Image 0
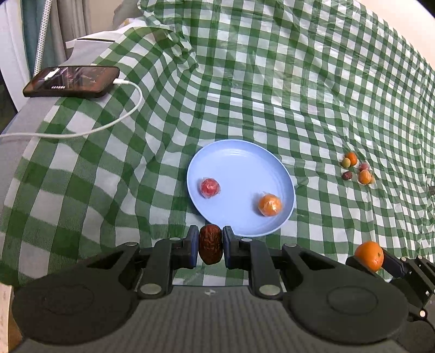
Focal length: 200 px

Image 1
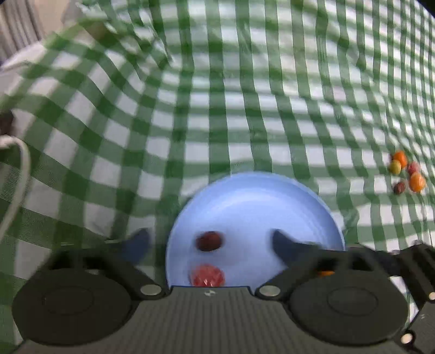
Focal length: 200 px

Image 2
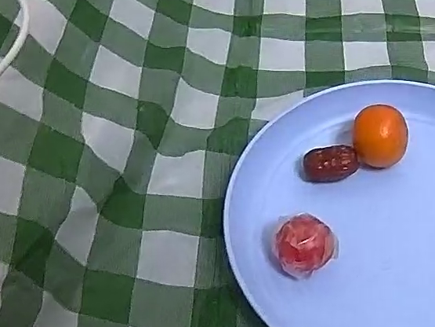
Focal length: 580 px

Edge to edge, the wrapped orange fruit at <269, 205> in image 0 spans 40 millimeters.
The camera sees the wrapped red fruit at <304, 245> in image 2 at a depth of 298 millimeters.
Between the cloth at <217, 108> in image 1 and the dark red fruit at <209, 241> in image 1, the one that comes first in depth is the dark red fruit.
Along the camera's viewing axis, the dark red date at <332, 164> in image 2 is 338 millimeters out.
